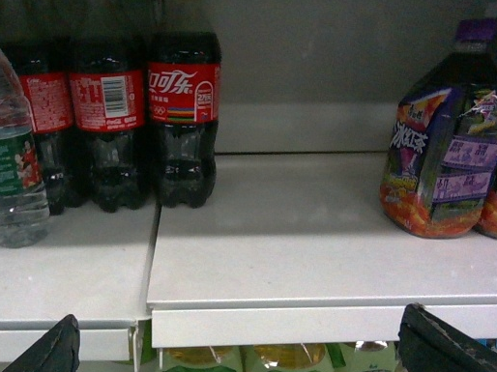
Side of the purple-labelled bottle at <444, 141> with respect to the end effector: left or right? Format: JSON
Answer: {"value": "right"}
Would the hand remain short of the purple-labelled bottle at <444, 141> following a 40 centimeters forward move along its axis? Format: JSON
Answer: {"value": false}
